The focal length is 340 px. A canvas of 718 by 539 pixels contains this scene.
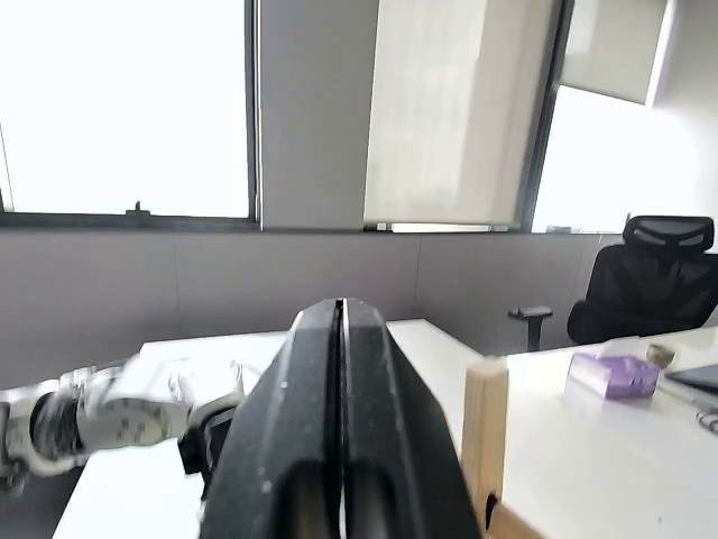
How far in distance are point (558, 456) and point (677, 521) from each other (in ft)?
0.438

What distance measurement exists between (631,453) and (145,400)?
629 millimetres

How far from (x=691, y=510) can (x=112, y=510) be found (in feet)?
2.199

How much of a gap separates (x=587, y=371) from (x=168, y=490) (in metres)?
0.753

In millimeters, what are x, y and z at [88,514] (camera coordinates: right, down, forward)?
(-287, 249, 368)

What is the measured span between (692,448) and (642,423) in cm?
7.0

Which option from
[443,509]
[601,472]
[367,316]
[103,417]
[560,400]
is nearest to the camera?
[443,509]

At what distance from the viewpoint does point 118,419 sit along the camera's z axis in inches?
10.14

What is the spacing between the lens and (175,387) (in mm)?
258

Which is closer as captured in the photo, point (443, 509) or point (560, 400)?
point (443, 509)

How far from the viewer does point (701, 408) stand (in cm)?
60.7

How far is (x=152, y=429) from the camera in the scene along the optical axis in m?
0.259

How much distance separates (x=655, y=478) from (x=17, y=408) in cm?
70.5

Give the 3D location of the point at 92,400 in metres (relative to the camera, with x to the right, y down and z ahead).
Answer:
(-0.196, 0.086, 0.260)

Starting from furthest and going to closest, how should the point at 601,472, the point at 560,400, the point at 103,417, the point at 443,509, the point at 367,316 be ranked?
the point at 560,400 > the point at 601,472 > the point at 103,417 > the point at 367,316 > the point at 443,509

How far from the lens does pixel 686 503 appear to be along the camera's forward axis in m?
0.402

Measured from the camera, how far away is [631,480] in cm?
43.9

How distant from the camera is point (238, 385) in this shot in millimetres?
257

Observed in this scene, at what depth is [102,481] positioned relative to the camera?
413 mm

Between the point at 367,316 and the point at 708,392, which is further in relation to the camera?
the point at 708,392

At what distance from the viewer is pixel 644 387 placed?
2.119 feet

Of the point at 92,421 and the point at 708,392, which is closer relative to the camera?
the point at 92,421

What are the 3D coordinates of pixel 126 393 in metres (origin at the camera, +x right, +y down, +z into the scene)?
(-0.168, 0.079, 0.256)
